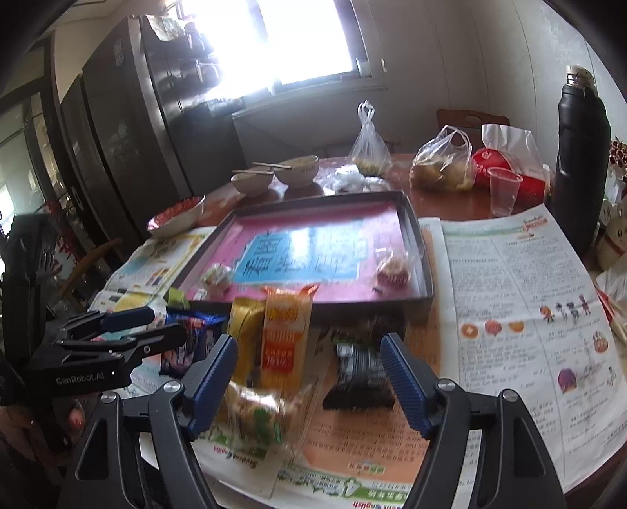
- farther item, pixel <341, 126> vs pixel <152, 291>: Pixel <341, 126>.
- foreground pick, pixel <246, 470> vs pixel <475, 298>: Pixel <246, 470>.
- pixel <427, 103> depth from viewpoint: 954 millimetres.
- less depth (pixel <487, 380> vs pixel <458, 234>): Pixel <487, 380>.
- Distance (pixel <341, 126>, pixel <475, 298>): 1284 millimetres.
